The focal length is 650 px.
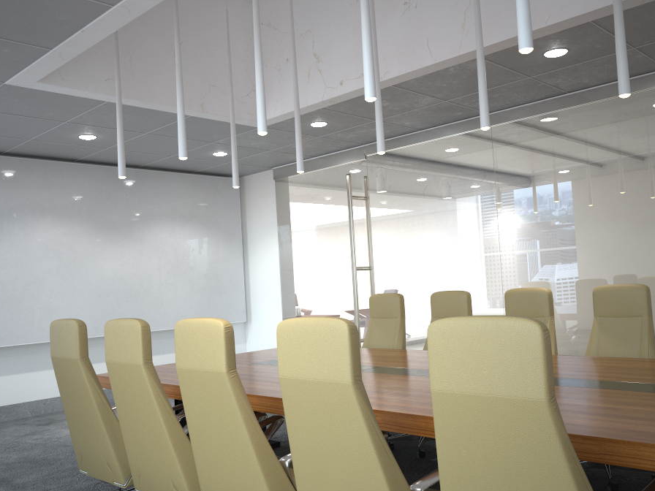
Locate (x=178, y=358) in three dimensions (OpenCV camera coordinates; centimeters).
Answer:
(-78, 59, 337)

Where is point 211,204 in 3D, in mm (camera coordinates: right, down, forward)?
(-1925, -673, 10746)

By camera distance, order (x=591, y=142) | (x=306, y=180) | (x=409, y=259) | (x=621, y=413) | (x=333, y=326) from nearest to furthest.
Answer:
(x=333, y=326) < (x=621, y=413) < (x=591, y=142) < (x=409, y=259) < (x=306, y=180)

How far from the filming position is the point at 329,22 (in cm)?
687

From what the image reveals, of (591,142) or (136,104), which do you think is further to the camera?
(591,142)

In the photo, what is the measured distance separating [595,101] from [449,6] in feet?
7.43

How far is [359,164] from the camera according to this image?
31.0 feet

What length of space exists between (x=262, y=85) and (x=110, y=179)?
5.57 metres

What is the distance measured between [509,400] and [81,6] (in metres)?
3.84

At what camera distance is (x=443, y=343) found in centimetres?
224

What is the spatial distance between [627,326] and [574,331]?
217cm

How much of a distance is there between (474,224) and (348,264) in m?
2.17

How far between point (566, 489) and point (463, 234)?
250 inches

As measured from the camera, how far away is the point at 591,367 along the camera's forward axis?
13.9 ft

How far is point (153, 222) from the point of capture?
32.6 ft

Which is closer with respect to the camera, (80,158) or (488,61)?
(488,61)

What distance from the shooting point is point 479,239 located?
8.09 metres

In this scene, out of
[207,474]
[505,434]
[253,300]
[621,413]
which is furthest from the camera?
[253,300]

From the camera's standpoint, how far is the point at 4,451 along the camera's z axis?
6.64m

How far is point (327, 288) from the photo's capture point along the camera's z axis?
9.89 meters

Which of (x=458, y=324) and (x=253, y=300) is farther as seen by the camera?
(x=253, y=300)

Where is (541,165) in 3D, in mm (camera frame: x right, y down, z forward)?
(2464, -922, 7531)

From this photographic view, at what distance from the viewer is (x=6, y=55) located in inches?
203
